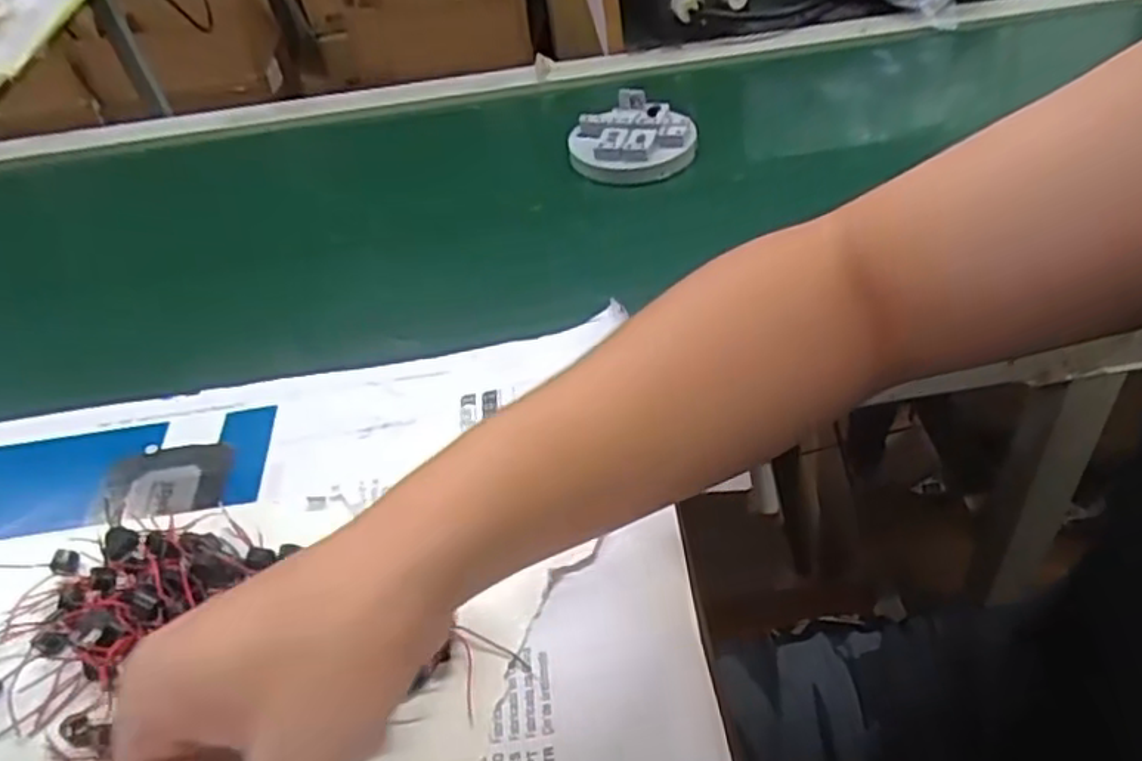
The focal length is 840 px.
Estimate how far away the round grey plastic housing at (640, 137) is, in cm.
68.6
